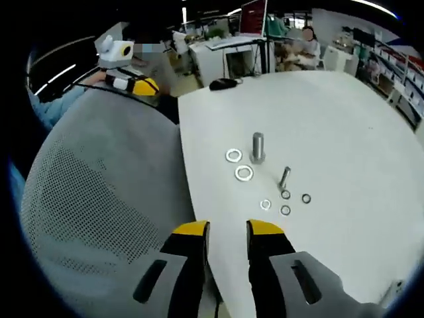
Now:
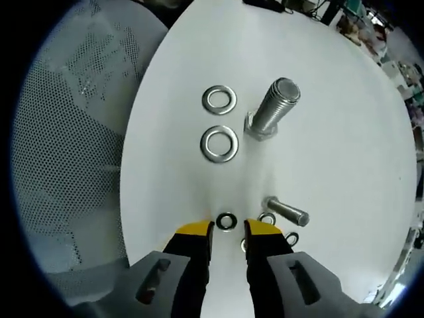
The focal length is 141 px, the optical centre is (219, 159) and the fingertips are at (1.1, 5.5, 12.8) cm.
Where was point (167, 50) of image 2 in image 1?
[189, 139]
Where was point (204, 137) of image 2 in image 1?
[235, 173]
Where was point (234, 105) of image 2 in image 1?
[241, 155]
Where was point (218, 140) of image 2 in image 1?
[243, 172]
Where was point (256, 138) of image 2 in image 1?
[258, 163]
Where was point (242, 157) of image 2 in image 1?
[257, 173]
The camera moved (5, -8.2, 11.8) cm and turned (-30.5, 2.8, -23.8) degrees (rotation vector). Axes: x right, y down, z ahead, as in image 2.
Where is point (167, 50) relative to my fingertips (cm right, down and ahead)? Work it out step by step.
In image 1: (189, 139)
Lens distortion: too large to triangulate
Estimated depth ≈ 15.6 cm
Right of the camera ≈ -8.1 cm
Down from the camera ≈ -17.0 cm
From the fingertips = (right, down, depth) - fingertips = (-8.1, -17.0, 15.6) - (1.1, 5.5, 12.8) = (-9.2, -22.5, 2.8) cm
Between the fingers? no
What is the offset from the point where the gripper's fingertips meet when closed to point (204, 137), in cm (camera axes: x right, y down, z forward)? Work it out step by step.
In image 1: (235, 173)
Lens distortion: small
With the camera's turn undone = (235, 173) rotated by (30.5, -2.8, 23.8) degrees = (238, 101)
Shift in y = 101 - 137 = -36 px
Pixels from centre = 101 - 159 = -58 px
Depth = (focal length * move down - pixels from centre * move ahead) / shift = (141 * (-8.2) - (-58) * 11.8) / (-36) = (-1156.2 - (-684.4)) / (-36) = -471.8 / (-36) = 13.1 cm
Right of the camera = (x - centre x) * depth / focal length = (204 - 219) * 13.1 / 141 = -1.4 cm
Down from the camera = (y - centre y) * depth / focal length = (137 - 159) * 13.1 / 141 = -2.0 cm
From the fingertips = (right, down, depth) - fingertips = (-1.4, -2.0, 13.1) - (1.1, 5.5, 12.8) = (-2.5, -7.5, 0.3) cm
Between the fingers? no
